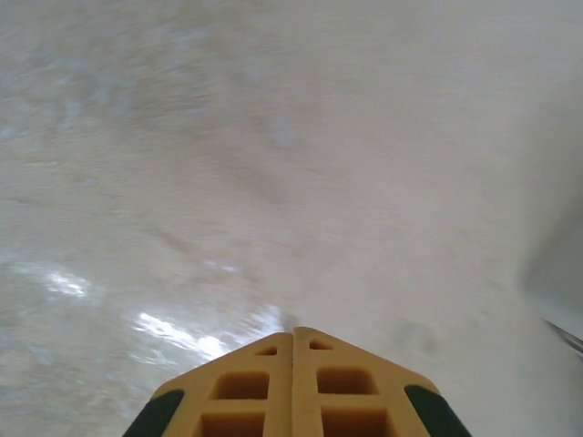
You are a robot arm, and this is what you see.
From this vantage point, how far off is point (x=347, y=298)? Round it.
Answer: 7 in
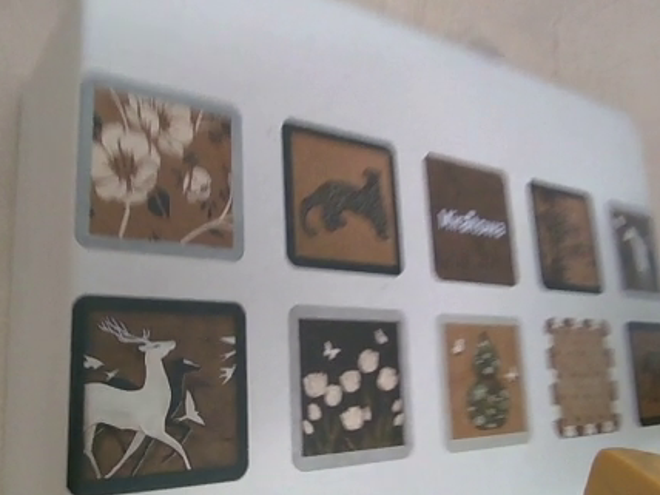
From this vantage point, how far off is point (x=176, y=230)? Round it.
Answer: 5 in
